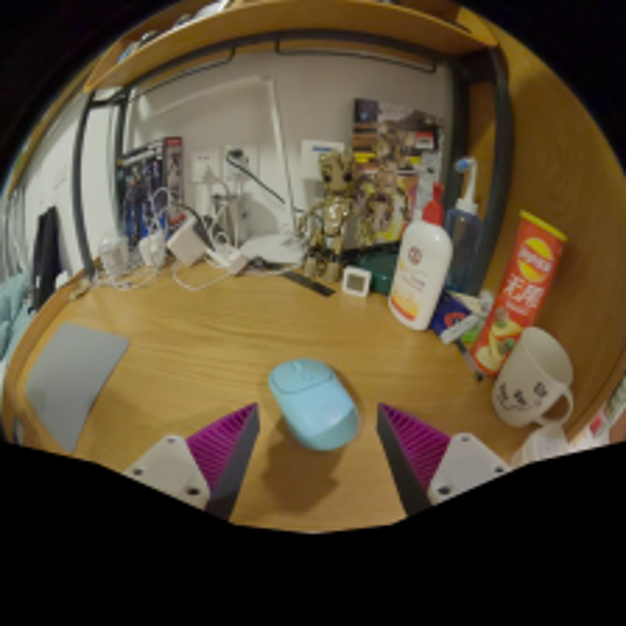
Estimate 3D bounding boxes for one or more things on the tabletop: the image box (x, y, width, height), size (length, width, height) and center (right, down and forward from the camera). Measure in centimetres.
- light blue computer mouse: [268, 358, 90, 92]; [9.6, 5.8, 3.3]; [-0.1, 8.5, 21.4] cm

